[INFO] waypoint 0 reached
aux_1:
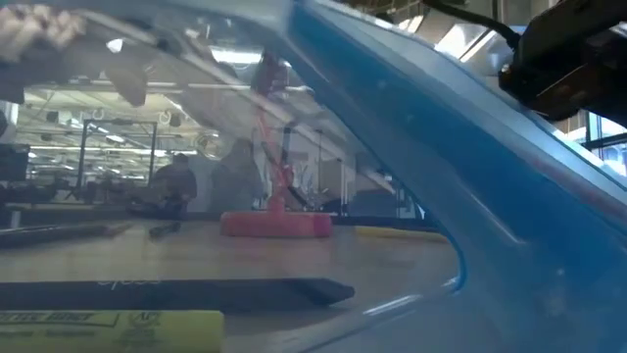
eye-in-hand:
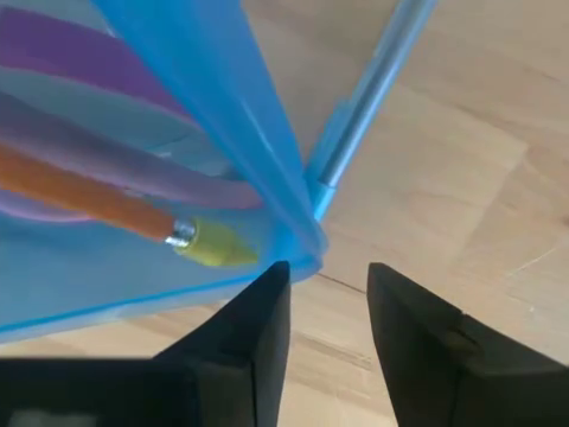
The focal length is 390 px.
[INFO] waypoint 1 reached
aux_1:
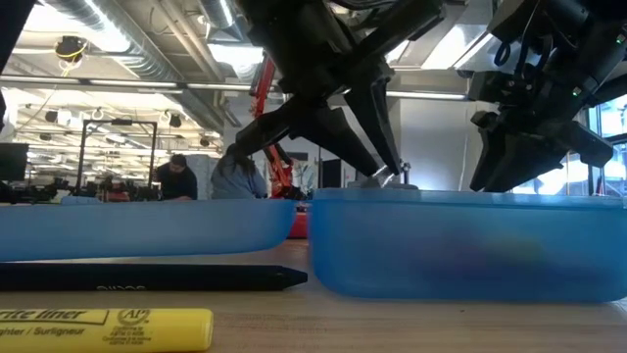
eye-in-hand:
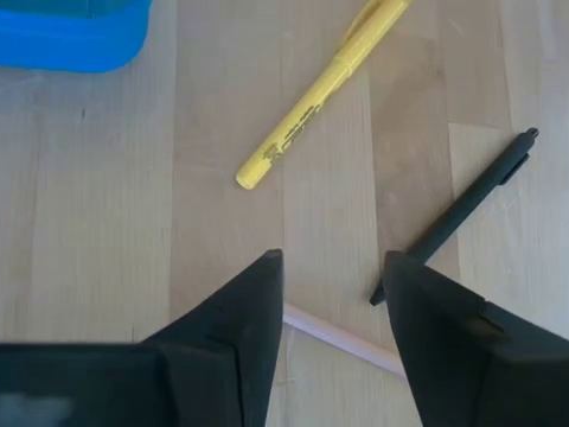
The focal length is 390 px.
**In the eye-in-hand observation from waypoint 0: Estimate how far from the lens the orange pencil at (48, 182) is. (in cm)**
about 10.2 centimetres

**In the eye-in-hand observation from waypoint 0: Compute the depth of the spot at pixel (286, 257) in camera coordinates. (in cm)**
about 12.4 centimetres

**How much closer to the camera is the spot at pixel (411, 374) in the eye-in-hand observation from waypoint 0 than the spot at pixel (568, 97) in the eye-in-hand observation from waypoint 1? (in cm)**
16.9 centimetres

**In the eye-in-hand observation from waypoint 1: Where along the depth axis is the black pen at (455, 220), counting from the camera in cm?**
about 18.8 centimetres

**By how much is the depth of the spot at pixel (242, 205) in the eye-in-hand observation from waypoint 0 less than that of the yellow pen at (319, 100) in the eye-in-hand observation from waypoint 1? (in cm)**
5.4 centimetres

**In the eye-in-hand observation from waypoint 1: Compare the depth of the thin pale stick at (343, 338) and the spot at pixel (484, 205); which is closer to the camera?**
the thin pale stick at (343, 338)

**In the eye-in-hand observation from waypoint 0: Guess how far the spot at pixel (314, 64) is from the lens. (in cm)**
about 10.3 centimetres

